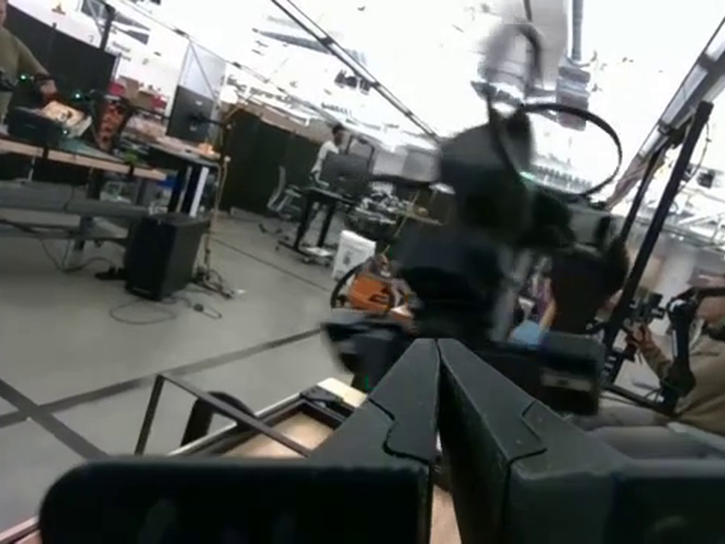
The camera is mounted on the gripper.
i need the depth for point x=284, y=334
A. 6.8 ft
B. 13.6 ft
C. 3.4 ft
B
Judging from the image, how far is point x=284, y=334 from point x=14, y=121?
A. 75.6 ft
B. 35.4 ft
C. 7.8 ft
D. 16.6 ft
C
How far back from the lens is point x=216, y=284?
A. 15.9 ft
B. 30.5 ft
A
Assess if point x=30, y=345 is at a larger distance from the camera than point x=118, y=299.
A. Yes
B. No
B
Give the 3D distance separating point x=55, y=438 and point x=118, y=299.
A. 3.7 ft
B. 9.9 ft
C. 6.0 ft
C
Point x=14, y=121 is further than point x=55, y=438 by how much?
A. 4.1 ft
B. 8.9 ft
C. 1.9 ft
A
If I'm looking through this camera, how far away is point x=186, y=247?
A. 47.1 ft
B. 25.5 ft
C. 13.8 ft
C
